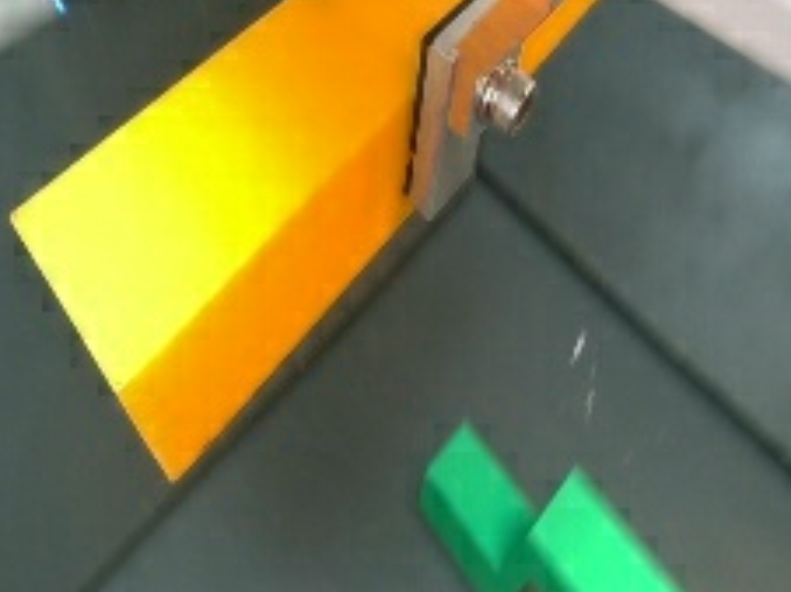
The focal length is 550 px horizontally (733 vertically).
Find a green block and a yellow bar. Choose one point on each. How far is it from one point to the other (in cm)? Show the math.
Green block: pixel (474, 506), depth ≈ 27.6 cm
Yellow bar: pixel (201, 243), depth ≈ 10.4 cm
Difference in the image plane ≈ 13.9 cm
Depth difference = 27.6 - 10.4 = 17.2 cm
Total distance = √(difference in the image plane² + depth difference²) = √(13.9² + 17.2²) = 22.1 cm
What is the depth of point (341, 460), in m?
0.333
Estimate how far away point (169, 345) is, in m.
0.095
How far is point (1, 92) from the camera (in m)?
0.268
